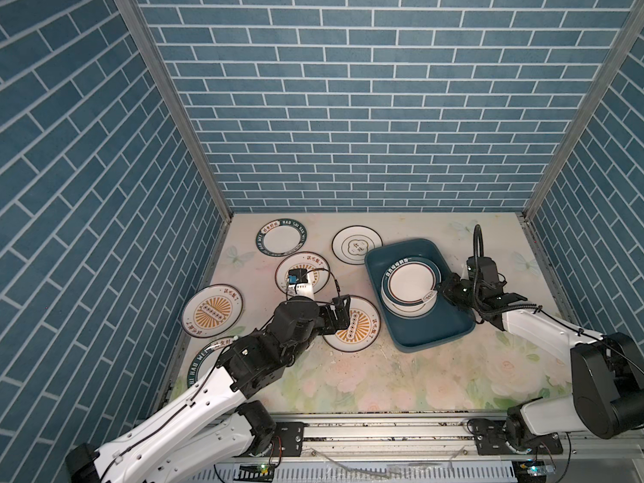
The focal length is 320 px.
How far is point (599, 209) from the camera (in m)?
0.909
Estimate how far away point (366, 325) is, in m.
0.939
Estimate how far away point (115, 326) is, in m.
0.718
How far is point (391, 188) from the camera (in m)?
1.203
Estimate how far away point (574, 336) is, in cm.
50.0
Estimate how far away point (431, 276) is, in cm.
96.2
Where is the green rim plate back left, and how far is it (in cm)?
(279, 237), 116.7 cm
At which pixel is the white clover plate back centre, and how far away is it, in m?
(350, 244), 1.142 m
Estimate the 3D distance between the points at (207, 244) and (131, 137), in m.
0.463
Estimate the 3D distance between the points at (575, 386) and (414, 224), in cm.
82.1
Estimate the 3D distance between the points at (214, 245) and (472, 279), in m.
0.955
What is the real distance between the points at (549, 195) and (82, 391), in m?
1.426
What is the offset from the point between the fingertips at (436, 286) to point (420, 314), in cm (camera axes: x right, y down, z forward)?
-4.4, 8.6, 2.0
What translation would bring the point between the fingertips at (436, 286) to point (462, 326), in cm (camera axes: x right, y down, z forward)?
7.8, 12.0, 0.9
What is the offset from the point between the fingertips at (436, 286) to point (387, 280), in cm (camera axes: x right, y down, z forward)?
-13.8, -0.6, 7.7
